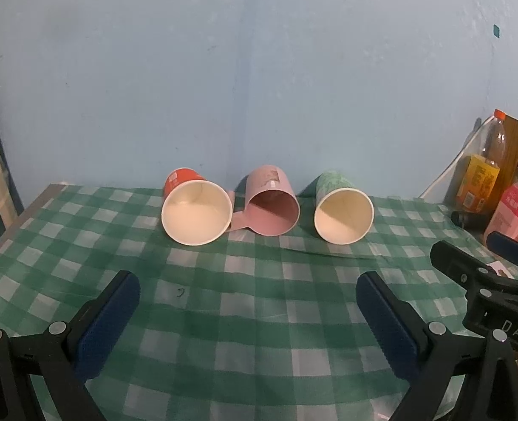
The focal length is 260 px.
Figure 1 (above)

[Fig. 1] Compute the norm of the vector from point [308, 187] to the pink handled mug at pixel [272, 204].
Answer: Roughly 11.3 cm.
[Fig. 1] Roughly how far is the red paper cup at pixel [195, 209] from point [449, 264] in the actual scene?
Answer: Best guess: 30.1 cm.
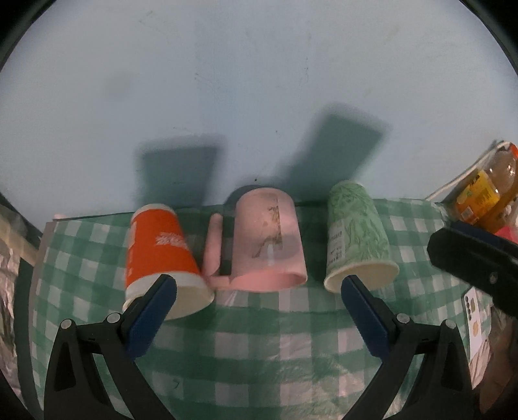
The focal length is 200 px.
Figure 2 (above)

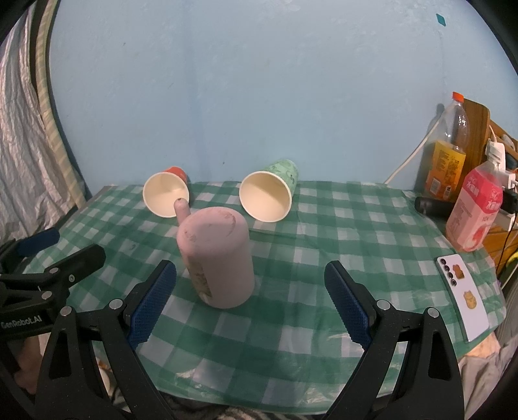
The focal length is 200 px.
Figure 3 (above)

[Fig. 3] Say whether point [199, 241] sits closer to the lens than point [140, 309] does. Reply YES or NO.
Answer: NO
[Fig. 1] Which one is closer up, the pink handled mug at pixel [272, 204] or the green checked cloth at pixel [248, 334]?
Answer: That would be the green checked cloth.
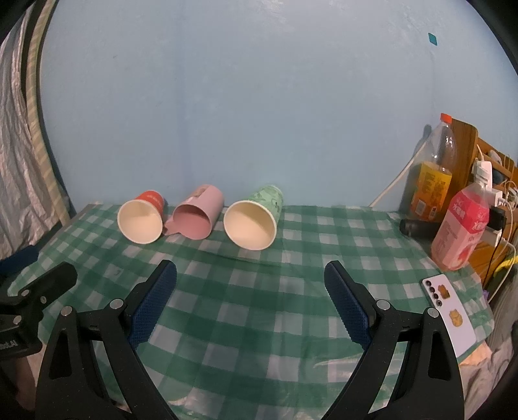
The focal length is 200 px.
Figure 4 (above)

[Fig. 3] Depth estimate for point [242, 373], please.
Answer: The depth is 14.3 cm.
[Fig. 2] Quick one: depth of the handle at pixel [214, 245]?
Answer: 22.0 cm from the camera.
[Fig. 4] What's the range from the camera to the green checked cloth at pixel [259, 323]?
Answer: 21.3 cm from the camera.
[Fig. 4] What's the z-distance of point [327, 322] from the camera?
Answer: That's 20.5 cm.
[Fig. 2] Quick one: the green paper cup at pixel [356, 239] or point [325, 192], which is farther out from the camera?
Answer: Point [325, 192] lies farther out.
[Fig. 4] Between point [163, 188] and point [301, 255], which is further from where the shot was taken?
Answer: Point [163, 188] is the farther one.
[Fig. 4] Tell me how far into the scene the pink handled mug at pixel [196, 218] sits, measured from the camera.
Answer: 36.8 cm or so.
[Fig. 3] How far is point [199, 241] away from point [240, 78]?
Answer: Roughly 32.1 cm.
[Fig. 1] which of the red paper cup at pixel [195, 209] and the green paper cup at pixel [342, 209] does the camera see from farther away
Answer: The green paper cup is the farther one.
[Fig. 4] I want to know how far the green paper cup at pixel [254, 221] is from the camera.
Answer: 37.2 cm, roughly.
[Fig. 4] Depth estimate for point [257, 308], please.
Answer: Close to 23.1 cm.
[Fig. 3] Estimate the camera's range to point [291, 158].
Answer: Close to 40.4 cm.
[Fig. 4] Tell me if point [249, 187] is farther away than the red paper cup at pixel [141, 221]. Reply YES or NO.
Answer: YES
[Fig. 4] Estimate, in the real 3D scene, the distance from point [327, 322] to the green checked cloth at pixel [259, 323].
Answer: It comes to 8.5 cm.
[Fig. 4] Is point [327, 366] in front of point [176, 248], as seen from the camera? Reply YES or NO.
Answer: YES
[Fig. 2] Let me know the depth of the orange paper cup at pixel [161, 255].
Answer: Its depth is about 15.2 cm.
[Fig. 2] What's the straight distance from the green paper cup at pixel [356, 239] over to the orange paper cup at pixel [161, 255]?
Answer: Looks like 18.0 cm.
